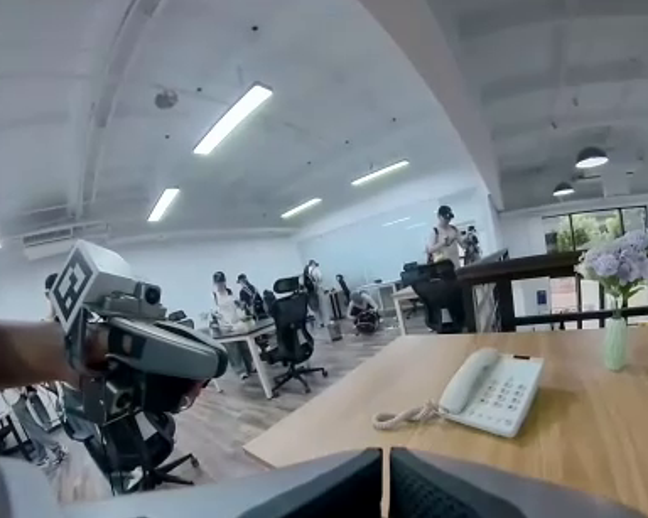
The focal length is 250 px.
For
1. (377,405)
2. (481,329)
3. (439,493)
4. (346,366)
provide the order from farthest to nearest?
(346,366) > (481,329) > (377,405) > (439,493)

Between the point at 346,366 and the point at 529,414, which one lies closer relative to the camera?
the point at 529,414

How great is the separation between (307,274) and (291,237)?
1.362 m

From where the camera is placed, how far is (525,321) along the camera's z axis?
75.6 centimetres

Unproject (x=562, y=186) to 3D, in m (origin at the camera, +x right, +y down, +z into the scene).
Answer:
(5.299, -2.049, 4.396)

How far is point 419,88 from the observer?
10.980 ft

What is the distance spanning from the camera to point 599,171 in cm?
365.3

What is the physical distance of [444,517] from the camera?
0.140 feet

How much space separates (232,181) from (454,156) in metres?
4.349

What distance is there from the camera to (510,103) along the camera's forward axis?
306.8 cm

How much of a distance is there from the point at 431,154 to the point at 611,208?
4.806 meters

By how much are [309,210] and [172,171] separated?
10.391 feet

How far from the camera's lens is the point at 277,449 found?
45.3 centimetres

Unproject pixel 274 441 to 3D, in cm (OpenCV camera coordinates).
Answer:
(-13.2, 39.9, 49.0)

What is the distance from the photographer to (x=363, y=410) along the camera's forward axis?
52.4 cm

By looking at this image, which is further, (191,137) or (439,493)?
(191,137)

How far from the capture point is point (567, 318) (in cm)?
65.0

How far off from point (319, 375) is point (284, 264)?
12.970 feet

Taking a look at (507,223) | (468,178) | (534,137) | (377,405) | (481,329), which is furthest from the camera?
(507,223)

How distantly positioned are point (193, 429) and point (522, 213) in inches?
295.18

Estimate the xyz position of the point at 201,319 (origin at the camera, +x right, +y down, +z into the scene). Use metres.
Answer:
(-2.459, 1.103, 4.924)

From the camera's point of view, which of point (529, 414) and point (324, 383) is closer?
point (529, 414)

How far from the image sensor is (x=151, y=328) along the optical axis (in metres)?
0.210
